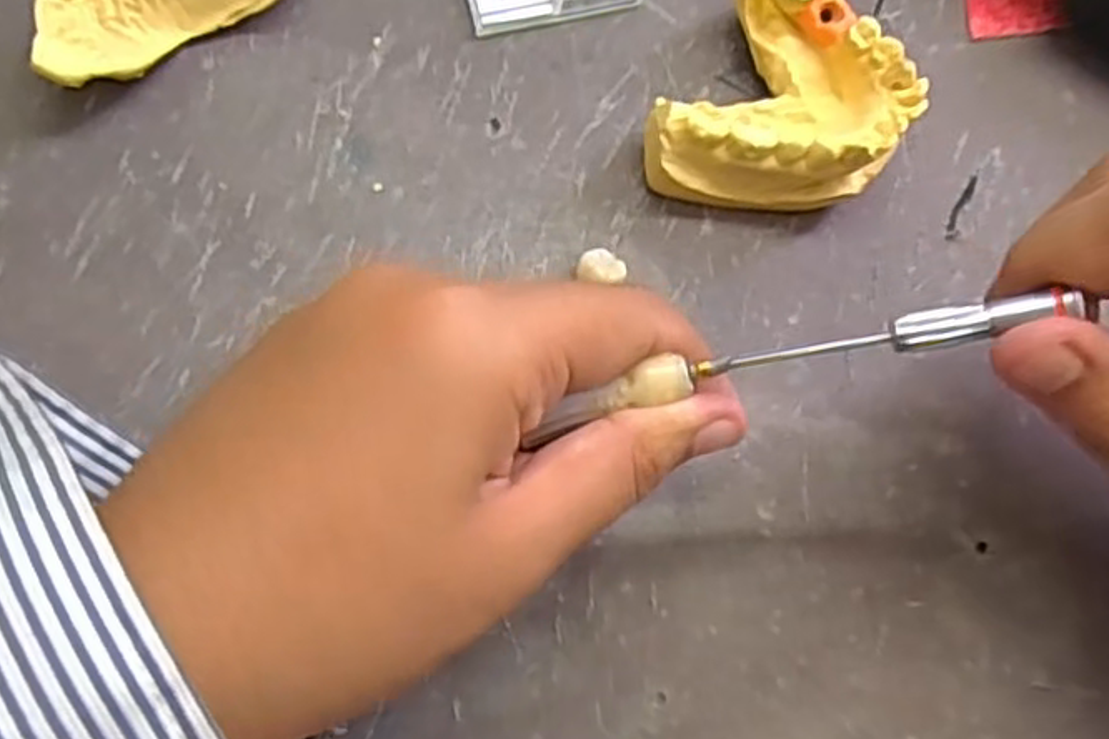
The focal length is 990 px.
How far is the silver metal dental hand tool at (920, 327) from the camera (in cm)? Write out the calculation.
Edges: (694, 373), (1095, 300)
Real size across the line of sight ≈ 7.2 cm
Apparent size = √((1095 − 694)² + (373 − 300)²) = 408 px
Distance = focal length × real size / apparent size = 990 × 7.2 / 408 = 17.5 cm
